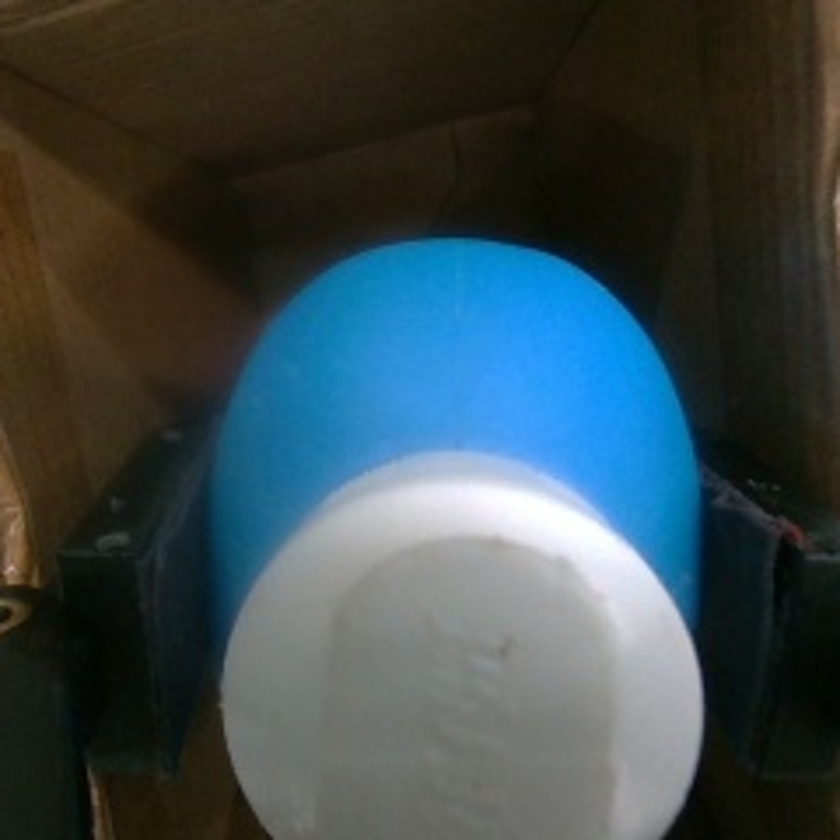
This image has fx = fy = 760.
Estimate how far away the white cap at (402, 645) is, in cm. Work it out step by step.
Physical size ≈ 3.5 cm
Edges: (229, 645), (691, 645)
Size in the image = 691 − 229 = 462 px
Distance from the camera = focal length × physical size ÷ size in the image = 760 × 3.5 ÷ 462 = 5.8 cm
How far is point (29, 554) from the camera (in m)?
0.086
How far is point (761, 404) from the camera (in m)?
0.079
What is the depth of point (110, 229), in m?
0.132
